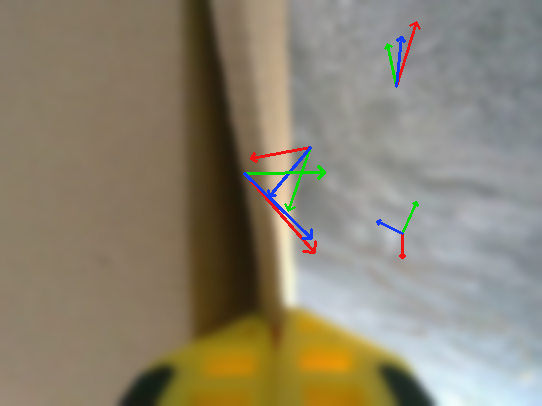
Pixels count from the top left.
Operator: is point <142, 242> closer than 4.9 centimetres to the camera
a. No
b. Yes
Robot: a.
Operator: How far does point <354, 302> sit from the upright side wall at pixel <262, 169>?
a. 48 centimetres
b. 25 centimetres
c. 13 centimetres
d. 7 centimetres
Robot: c.
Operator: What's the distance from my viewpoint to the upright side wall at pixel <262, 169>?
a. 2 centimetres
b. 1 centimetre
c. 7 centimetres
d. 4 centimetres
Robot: c.
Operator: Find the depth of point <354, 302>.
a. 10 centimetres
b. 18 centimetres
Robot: b.
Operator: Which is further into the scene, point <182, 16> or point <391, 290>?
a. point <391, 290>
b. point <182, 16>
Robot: a.
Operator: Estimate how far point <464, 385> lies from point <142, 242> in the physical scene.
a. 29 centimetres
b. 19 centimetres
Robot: b.
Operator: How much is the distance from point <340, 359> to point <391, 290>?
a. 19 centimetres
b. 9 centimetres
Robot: b.
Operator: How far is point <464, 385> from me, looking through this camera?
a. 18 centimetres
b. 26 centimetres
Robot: a.
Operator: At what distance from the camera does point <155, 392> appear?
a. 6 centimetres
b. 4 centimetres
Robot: a.
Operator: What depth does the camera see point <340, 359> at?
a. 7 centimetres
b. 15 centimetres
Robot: a.
